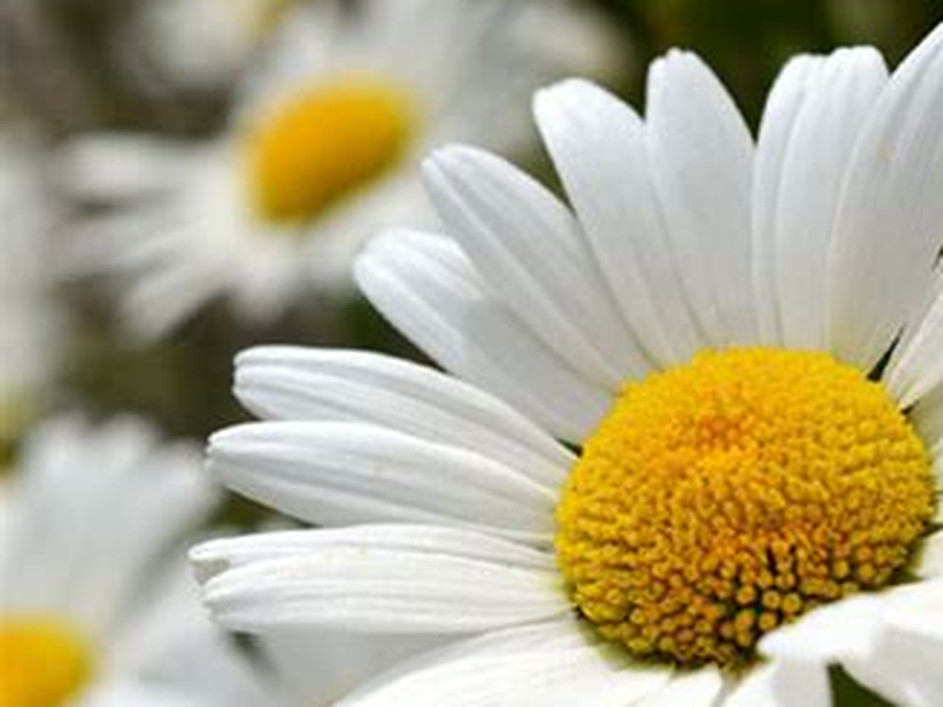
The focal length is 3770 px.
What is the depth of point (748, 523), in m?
0.179
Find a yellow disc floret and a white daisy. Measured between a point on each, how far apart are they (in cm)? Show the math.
Yellow disc floret: pixel (739, 500), depth ≈ 18.0 cm
White daisy: pixel (736, 442), depth ≈ 18.1 cm
Gap across the image ≈ 0.3 cm
Depth gap = 18.1 − 18.0 = 0.1 cm
Straight-line distance = √(gap across the image² + depth gap²) = √(0.3² + 0.1²) = 0.3 cm
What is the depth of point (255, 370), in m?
0.185
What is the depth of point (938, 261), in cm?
18.5
